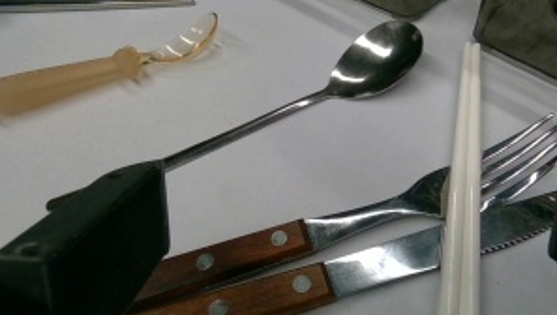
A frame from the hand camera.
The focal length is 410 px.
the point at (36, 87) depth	8.6 inches
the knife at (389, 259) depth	5.5 inches
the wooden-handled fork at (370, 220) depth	5.9 inches
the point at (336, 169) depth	6.7 inches
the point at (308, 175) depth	6.7 inches
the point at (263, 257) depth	5.6 inches
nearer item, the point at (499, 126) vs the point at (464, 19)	the point at (499, 126)
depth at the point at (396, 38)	7.3 inches
